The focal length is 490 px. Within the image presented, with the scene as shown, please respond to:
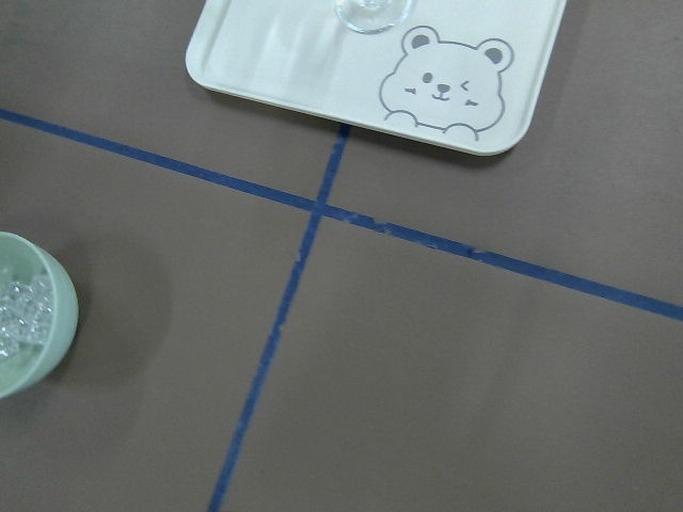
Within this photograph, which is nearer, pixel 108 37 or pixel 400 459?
pixel 400 459

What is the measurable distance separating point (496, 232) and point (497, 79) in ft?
0.413

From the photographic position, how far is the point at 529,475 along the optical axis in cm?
34.0

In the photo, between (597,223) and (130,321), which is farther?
(130,321)

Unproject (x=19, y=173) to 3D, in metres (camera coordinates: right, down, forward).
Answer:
(-0.315, -0.079, 0.479)

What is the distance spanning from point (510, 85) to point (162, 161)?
307 millimetres

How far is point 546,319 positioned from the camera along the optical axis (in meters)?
0.357

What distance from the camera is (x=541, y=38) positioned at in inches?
15.62

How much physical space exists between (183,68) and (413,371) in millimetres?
346

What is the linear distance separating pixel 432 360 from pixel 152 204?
279 millimetres

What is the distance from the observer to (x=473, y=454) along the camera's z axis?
350mm

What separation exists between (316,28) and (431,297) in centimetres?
26.0

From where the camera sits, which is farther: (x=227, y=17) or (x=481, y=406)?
(x=227, y=17)

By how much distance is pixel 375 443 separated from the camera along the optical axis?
365 millimetres

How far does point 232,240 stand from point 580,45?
12.72 inches

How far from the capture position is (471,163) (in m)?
0.389

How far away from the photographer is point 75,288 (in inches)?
17.43

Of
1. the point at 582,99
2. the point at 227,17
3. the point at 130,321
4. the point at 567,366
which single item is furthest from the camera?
the point at 227,17

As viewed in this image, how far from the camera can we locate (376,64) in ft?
1.384

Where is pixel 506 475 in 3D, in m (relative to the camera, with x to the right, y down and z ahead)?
(0.114, 0.154, 0.344)

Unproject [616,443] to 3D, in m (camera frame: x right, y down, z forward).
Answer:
(0.185, 0.128, 0.333)

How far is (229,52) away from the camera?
453 mm

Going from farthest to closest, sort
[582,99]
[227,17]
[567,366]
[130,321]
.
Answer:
1. [227,17]
2. [130,321]
3. [582,99]
4. [567,366]
